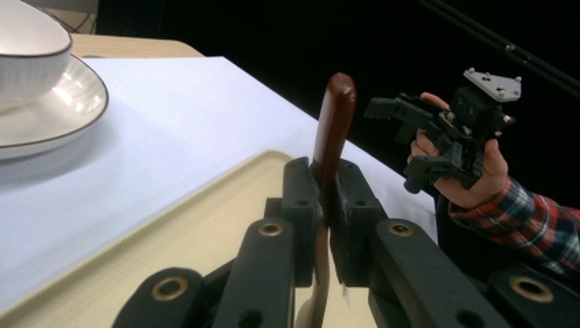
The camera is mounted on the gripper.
Input: For point x=417, y=151 and point x=66, y=217, how much farther from the camera is the first in mm? A rough figure will do.
Output: 179
Input: distance camera point x=530, y=279
I need it in mm. A rough figure will do.
Output: 57
Input: What depth does the camera see point x=75, y=192 at in mm? A rough figure will do.
Output: 212
